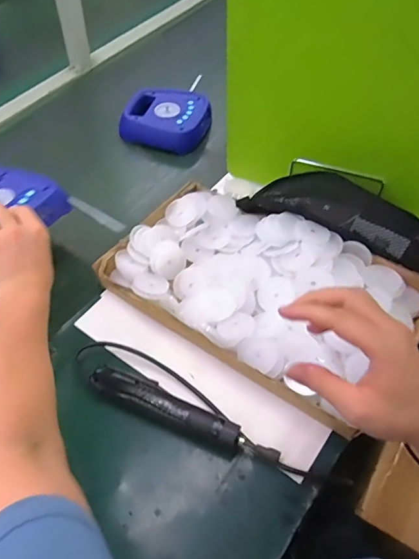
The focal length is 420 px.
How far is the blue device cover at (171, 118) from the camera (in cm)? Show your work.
Edge pixels: (119, 121), (212, 121)
Physical size across the line of sight ~ 19.1 cm
Size in pixels = 212 - 119 = 93 px
Distance from the camera = focal length * physical size / size in pixels = 420 * 19.1 / 93 = 86.3 cm
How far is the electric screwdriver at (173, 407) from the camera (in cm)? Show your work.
Edge pixels: (91, 373), (240, 442)
Physical size across the line of sight ~ 20.1 cm
Size in pixels = sqrt((240 - 91)**2 + (442 - 373)**2) = 164 px
Distance from the camera = focal length * physical size / size in pixels = 420 * 20.1 / 164 = 51.5 cm
